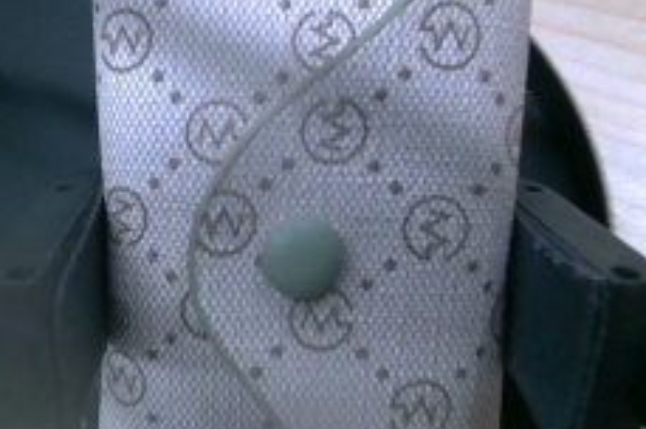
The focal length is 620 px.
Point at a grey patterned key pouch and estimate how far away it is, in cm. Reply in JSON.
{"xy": [308, 69], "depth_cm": 7.5}
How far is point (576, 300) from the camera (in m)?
0.070
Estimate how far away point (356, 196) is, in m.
0.076
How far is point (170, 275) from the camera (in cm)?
8.0
